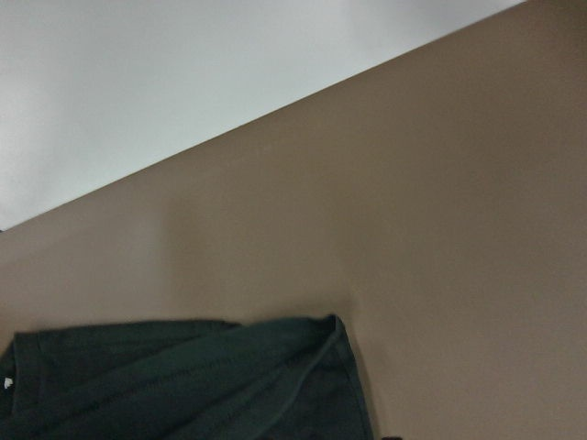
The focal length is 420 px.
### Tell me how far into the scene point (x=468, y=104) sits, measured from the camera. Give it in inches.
Somewhere near 14.5 in.

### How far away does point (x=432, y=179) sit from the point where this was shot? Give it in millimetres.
I'd estimate 342 mm.

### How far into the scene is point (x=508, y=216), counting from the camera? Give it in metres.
It's 0.321 m away.

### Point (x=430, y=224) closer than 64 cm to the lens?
yep

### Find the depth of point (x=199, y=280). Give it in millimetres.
The camera is 327 mm from point (x=199, y=280).

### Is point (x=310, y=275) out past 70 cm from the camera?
nope

